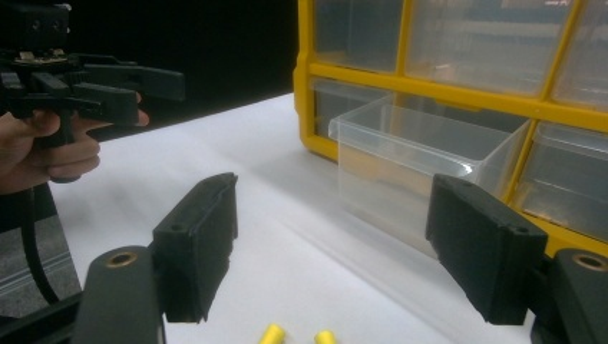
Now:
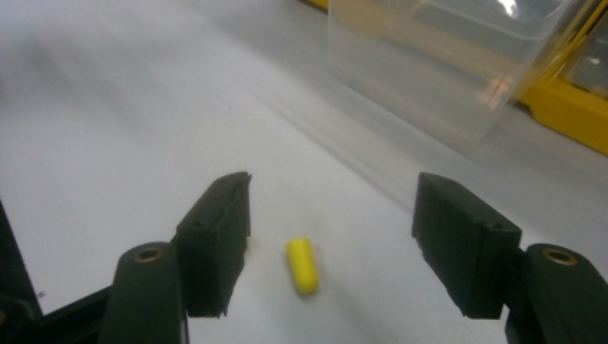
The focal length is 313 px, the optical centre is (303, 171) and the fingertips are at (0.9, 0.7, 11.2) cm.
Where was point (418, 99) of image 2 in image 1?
[409, 224]
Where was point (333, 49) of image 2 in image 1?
[342, 189]
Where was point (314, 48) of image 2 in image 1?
[327, 188]
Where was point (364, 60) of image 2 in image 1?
[367, 197]
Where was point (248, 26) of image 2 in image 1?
[276, 172]
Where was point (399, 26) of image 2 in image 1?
[389, 173]
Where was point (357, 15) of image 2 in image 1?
[359, 166]
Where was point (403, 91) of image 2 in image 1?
[398, 218]
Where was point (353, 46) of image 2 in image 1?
[358, 187]
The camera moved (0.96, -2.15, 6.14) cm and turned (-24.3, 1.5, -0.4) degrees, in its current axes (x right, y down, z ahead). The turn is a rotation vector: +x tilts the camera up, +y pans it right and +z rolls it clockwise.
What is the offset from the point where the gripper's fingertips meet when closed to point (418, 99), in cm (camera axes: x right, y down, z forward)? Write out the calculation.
Match in image 1: (409, 224)
Lens distortion: small
Corrected for the turn = (409, 224) rotated by (24.3, -1.5, 0.4) degrees = (402, 90)
Disparity in x = 402 - 418 = -16 px
Pixels from centre = 402 - 303 = 99 px
Depth = (focal length * move right - pixels from centre * move ahead) / disparity = (313 * 0.96 - 99 * 6.14) / (-16) = (300.48 - 607.86) / (-16) = -307.38 / (-16) = 19.2 cm
Right of the camera = (x - centre x) * depth / focal length = (418 - 303) * 19.2 / 313 = 7.1 cm
Down from the camera = (y - centre y) * depth / focal length = (99 - 171) * 19.2 / 313 = -4.4 cm
Offset = (right, down, depth) - fingertips = (7.1, -4.4, 19.2) - (0.9, 0.7, 11.2) = (6.2, -5.1, 8.0) cm
Would the fingertips close on that exact spot? no
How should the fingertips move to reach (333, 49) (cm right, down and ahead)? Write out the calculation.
Match in image 1: (342, 189)
Lens distortion: small
Corrected for the turn = (342, 189) rotated by (24.3, -1.5, 0.4) degrees = (336, 51)
Disparity in x = 336 - 333 = 3 px, too small to triangulate
Estimated depth: about 21.1 cm
Right of the camera = (x - centre x) * depth / focal length = (333 - 303) * 21.1 / 313 = 2.0 cm
Down from the camera = (y - centre y) * depth / focal length = (49 - 171) * 21.1 / 313 = -8.2 cm
Offset = (right, down, depth) - fingertips = (2.0, -8.2, 21.1) - (0.9, 0.7, 11.2) = (1.1, -8.9, 9.9) cm
Would the fingertips close on that exact spot? no
